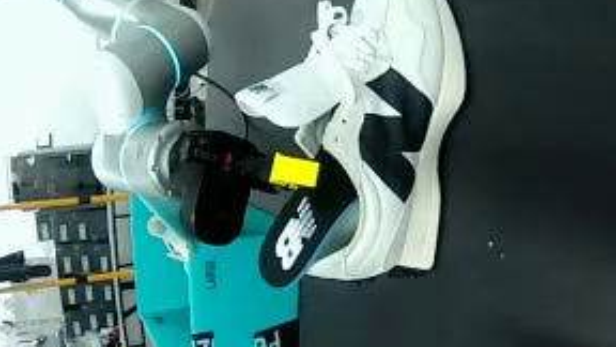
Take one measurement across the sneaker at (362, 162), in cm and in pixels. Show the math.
True size ≈ 22.2 cm
Endpoints: (341, 12), (379, 273)
Apparent size = √((379 - 341)² + (273 - 12)²) = 264 px
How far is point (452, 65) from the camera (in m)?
0.330
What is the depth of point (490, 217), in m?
0.346
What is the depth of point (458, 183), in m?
0.371
